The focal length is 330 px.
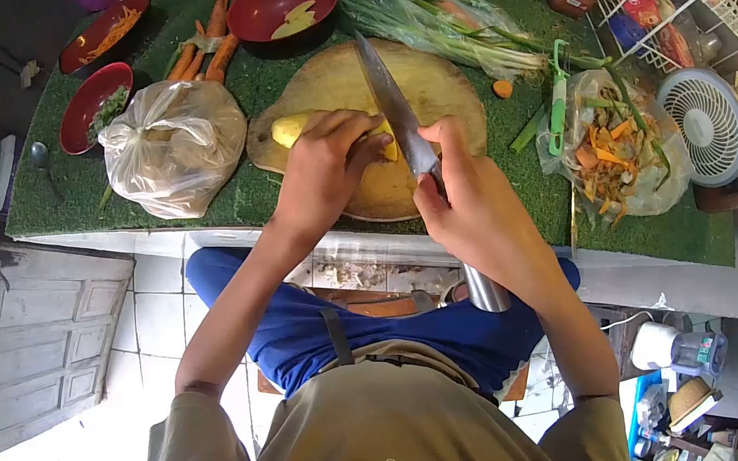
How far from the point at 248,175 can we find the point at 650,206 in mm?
523

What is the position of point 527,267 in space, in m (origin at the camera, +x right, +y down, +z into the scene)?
(0.114, 0.024, 0.218)

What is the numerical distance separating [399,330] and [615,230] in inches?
15.13

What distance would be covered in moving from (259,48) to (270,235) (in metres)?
0.287

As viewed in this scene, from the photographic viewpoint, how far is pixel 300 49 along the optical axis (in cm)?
39.3

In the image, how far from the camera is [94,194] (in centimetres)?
34.6

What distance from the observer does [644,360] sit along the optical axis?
2.607 feet

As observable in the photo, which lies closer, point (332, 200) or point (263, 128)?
point (332, 200)

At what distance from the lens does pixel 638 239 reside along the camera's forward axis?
14.58 inches

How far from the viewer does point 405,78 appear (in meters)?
0.367

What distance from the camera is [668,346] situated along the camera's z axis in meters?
0.698

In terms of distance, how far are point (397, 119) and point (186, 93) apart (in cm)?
23.1

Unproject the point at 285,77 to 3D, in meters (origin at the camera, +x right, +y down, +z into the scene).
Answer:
(-0.104, -0.198, 0.382)

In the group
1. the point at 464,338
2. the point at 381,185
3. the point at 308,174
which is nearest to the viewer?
the point at 308,174

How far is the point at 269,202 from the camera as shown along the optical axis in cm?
35.5

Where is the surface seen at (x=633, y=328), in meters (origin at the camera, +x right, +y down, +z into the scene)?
(0.958, 0.319, 0.877)

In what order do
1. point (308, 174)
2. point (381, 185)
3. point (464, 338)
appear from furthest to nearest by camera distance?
point (464, 338) > point (381, 185) > point (308, 174)

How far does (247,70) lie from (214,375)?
38.1 cm

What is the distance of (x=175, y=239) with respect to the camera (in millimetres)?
1367

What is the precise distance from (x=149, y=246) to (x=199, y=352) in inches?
50.75

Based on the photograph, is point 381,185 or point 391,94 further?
point 381,185

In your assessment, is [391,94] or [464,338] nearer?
[391,94]

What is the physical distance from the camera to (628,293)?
2.731 feet
